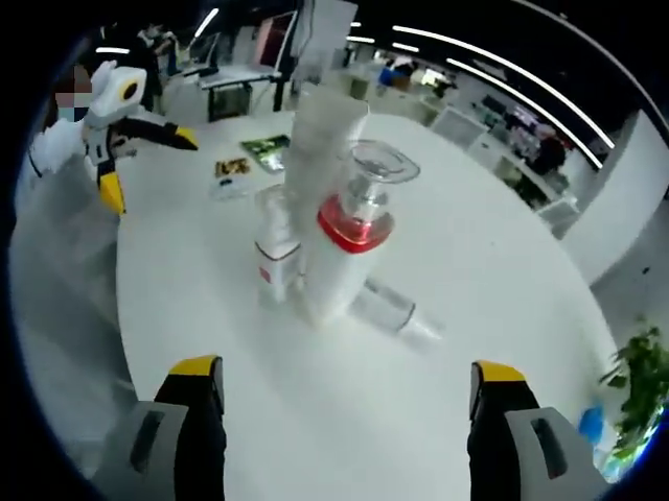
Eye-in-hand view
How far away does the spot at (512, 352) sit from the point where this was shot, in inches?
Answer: 9.6 inches.
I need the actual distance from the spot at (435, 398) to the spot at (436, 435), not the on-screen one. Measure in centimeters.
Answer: 4.5 centimeters.
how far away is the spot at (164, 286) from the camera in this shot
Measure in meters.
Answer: 0.186 meters.
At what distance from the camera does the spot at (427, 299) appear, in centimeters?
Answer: 26.8 centimeters.
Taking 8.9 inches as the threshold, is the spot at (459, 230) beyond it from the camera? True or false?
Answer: True.
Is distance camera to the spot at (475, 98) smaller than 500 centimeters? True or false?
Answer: True.
